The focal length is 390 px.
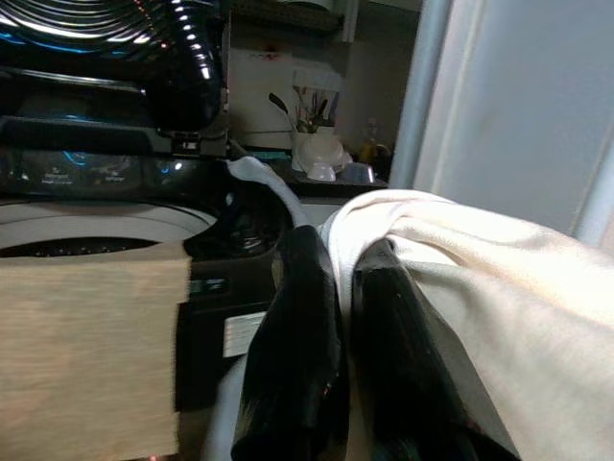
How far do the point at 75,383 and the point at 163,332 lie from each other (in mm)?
80

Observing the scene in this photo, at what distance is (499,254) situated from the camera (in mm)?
92

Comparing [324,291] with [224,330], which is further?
[224,330]

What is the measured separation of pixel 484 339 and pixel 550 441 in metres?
0.019

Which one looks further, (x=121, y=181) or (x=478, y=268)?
(x=121, y=181)

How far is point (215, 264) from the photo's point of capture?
0.370m

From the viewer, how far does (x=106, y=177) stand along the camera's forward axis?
0.645 metres

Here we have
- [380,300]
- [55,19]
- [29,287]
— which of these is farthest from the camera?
[55,19]

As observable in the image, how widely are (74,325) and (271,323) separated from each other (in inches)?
12.76

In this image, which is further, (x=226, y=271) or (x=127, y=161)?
(x=127, y=161)

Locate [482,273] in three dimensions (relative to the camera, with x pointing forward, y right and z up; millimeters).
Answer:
(86, 39, -10)

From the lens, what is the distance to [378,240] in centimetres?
8.6

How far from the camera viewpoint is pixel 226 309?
372 millimetres

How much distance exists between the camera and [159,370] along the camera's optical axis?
1.178 ft

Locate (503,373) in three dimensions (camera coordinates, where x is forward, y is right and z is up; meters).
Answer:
(0.073, 0.037, -0.028)

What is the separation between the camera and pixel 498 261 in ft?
0.297

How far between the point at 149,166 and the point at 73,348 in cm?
40.3

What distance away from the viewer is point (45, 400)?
1.062 ft

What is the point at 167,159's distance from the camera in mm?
672

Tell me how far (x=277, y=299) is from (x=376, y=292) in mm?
18

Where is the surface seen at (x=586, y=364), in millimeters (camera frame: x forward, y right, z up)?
(70, 50, -25)

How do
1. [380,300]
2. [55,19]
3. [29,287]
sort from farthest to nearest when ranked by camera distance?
[55,19], [29,287], [380,300]
